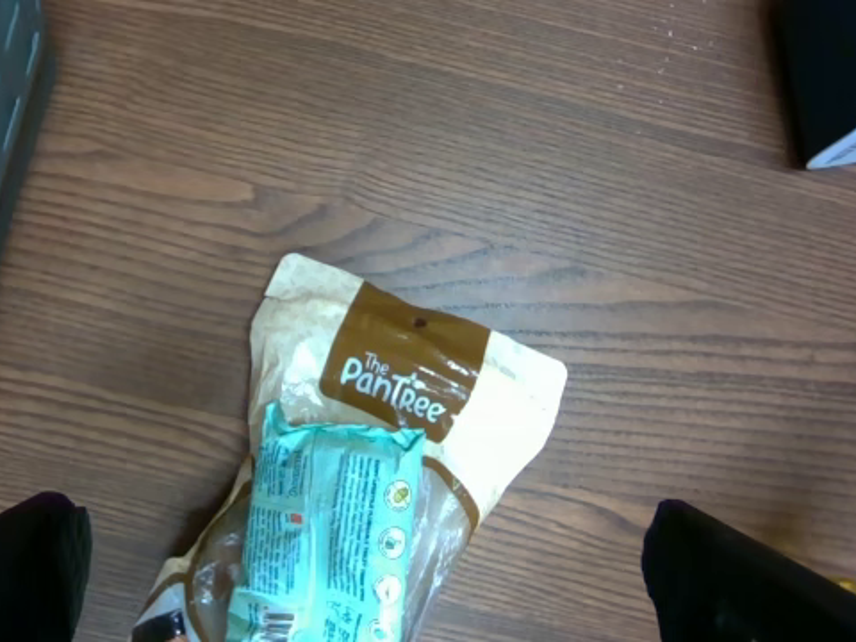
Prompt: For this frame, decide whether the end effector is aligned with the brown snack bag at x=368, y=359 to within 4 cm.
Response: no

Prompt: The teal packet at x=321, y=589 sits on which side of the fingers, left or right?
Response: Left, judging by the image.

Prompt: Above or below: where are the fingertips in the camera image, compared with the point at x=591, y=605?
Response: In the camera image, the fingertips are above the point at x=591, y=605.

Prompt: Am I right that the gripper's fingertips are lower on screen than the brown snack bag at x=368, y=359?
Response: Yes.

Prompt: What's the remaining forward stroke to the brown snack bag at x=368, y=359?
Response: The brown snack bag at x=368, y=359: 0.17 m.

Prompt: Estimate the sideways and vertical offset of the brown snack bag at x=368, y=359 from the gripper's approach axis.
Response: It's 0.01 m right and 0.06 m down.

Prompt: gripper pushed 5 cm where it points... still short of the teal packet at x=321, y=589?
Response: yes

